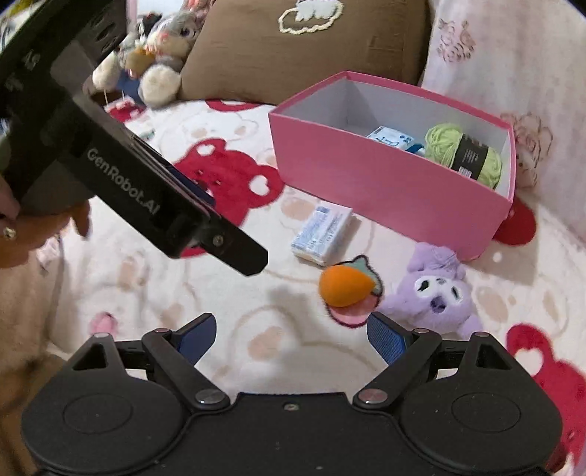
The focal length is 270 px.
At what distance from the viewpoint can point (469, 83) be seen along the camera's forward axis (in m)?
0.296

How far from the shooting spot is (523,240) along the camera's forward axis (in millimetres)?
278

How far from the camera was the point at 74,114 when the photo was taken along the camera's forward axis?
0.224 ft

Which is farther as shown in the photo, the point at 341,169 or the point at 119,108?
the point at 119,108

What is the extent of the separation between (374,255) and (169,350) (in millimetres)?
258

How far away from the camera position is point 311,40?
16.12 inches

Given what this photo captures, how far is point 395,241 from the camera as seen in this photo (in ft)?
1.000

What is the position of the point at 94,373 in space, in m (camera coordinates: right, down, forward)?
(-0.053, 0.035, 0.053)

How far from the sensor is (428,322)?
0.704 feet

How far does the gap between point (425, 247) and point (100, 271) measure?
1.317 feet

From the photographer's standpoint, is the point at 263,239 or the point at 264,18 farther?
the point at 264,18

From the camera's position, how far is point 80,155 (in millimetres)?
72

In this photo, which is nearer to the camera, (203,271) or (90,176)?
(90,176)

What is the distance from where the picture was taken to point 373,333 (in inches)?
4.67

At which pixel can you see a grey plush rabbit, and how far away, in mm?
[164,46], 600 mm

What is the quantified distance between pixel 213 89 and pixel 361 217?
0.523m

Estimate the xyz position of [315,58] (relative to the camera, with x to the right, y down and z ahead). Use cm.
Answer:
(4.1, -32.6, 42.2)

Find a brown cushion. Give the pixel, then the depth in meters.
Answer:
[305,42], 0.419 meters

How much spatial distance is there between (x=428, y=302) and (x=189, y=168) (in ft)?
1.340
